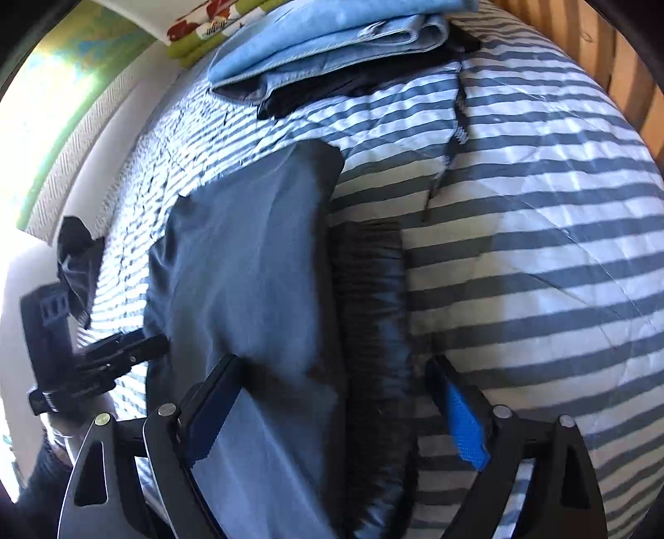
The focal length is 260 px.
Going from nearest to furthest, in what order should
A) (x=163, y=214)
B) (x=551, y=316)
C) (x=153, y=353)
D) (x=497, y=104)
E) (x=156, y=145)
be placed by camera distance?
(x=551, y=316)
(x=497, y=104)
(x=153, y=353)
(x=163, y=214)
(x=156, y=145)

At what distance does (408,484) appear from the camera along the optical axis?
9.6 centimetres

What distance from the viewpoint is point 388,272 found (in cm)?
9.9

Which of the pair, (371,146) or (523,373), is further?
(371,146)

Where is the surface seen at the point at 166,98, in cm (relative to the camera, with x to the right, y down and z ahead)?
(-80.6, -91.5, 77.8)

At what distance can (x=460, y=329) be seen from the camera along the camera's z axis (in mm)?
106

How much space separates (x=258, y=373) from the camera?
10.7cm

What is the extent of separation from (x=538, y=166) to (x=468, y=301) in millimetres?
91

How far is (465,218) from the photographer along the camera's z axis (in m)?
0.114

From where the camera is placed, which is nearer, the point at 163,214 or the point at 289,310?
the point at 289,310

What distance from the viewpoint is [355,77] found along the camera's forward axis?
0.495 feet

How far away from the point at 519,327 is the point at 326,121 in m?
0.193

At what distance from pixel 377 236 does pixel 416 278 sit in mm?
33

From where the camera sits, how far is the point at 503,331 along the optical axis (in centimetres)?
9.6

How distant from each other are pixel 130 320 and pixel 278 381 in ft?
1.060

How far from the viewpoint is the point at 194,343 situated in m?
0.154

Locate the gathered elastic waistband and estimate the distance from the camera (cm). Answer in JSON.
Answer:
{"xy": [369, 299], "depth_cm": 9.9}

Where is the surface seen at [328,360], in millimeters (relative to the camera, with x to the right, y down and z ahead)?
(-2, 27, 93)
